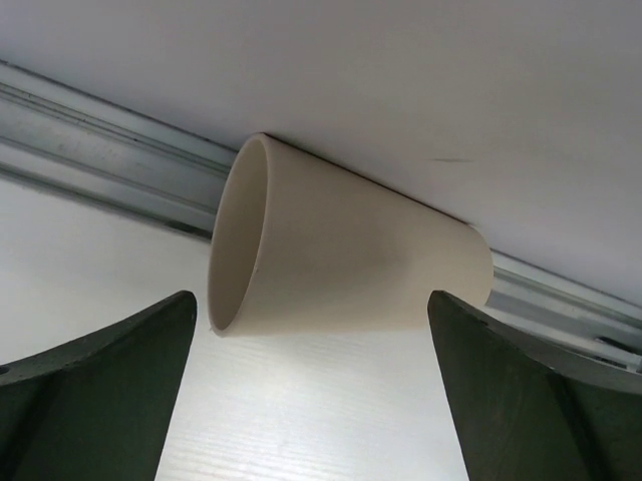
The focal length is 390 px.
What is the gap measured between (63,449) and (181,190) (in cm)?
16.9

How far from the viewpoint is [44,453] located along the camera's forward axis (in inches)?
2.66

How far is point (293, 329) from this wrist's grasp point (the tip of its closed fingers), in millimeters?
20

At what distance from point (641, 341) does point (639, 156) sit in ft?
0.99

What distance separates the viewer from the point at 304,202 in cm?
14.4

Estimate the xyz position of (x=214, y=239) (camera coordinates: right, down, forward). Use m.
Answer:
(-0.055, -0.002, 0.203)

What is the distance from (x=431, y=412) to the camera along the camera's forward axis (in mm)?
258

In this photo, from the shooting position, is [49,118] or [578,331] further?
[578,331]

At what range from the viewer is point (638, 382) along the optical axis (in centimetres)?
7.1

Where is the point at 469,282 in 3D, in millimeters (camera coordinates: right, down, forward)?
(71, 18, 187)

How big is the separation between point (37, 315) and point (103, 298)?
0.03m

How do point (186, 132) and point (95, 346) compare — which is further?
point (186, 132)

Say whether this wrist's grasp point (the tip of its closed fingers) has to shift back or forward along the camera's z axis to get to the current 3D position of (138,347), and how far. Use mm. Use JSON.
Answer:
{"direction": "back", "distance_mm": 47}

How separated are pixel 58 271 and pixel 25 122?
3.13 inches

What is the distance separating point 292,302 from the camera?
14.7cm

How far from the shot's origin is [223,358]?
0.22 metres

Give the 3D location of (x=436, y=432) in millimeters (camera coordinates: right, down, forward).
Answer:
(78, 126, 261)

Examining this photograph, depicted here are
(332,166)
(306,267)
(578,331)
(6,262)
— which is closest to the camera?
(306,267)

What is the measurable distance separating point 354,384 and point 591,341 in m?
0.19

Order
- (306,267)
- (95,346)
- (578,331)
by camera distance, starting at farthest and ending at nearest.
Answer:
(578,331) > (306,267) > (95,346)

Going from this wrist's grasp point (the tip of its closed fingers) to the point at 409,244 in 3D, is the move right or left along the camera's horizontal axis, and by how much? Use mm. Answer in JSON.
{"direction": "right", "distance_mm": 42}

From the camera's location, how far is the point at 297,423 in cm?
23.6

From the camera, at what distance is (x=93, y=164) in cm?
21.0

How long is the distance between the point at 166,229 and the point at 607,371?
0.19m

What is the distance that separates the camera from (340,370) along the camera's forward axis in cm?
23.8

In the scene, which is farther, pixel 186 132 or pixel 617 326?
pixel 617 326

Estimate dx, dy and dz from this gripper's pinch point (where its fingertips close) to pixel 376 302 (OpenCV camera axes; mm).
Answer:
(27, 4, 17)
